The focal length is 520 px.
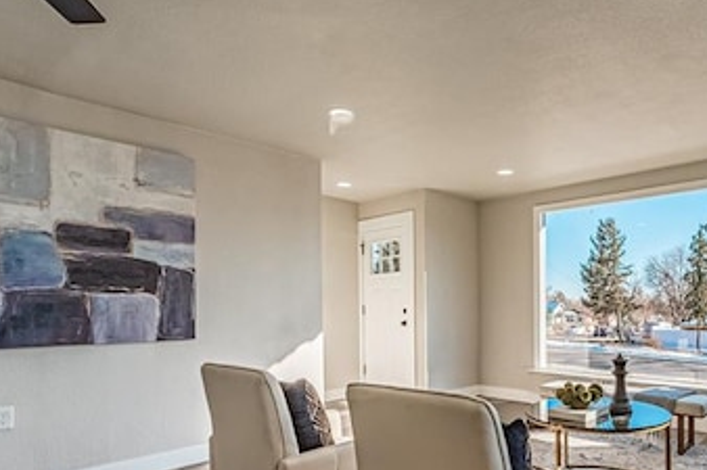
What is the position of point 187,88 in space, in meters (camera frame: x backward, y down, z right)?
(-3.55, -0.83, -0.92)

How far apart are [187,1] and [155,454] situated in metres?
2.90

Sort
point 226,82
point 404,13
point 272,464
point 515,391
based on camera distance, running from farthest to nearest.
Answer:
point 515,391, point 226,82, point 404,13, point 272,464

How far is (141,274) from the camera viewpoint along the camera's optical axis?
3.93 meters

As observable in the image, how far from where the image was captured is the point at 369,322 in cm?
651

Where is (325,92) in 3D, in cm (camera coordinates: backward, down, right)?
(-338, -83, -11)

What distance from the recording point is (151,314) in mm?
3935

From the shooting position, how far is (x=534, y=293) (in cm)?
562

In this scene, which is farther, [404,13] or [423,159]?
[423,159]

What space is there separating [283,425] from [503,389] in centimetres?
446

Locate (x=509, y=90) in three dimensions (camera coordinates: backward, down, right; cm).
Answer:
(-312, -85, 96)

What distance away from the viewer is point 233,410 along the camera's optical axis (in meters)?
2.23

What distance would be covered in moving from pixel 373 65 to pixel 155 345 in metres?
2.46

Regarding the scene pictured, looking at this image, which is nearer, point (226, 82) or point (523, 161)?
point (226, 82)

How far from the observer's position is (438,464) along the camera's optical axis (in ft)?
4.29

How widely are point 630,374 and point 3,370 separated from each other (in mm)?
4945

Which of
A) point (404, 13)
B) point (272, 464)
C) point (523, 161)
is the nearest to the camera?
point (272, 464)

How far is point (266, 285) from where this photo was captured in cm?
454

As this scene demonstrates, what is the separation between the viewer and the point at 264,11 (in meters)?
2.55

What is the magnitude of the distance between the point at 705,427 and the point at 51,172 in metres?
5.24

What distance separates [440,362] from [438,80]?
3.62 metres

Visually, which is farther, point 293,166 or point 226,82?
point 293,166

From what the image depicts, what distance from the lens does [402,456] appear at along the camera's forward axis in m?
1.40
